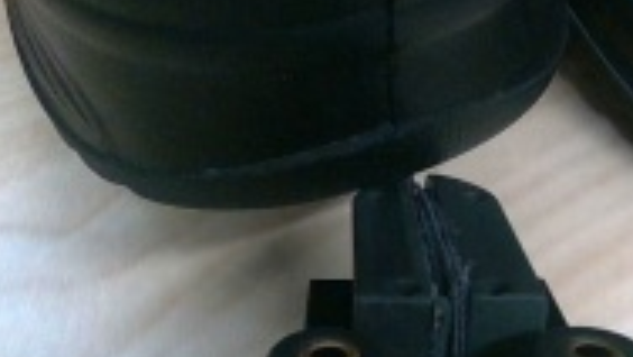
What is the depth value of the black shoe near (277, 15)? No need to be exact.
Approximately 9 cm.

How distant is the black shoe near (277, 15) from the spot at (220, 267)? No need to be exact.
Approximately 6 cm.

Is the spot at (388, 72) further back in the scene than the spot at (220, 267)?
No.

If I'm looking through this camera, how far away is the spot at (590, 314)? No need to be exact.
Approximately 12 cm.

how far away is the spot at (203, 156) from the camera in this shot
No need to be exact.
Approximately 10 cm.

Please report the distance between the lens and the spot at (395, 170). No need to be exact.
Approximately 9 cm.

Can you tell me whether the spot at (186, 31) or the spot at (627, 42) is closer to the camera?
The spot at (186, 31).

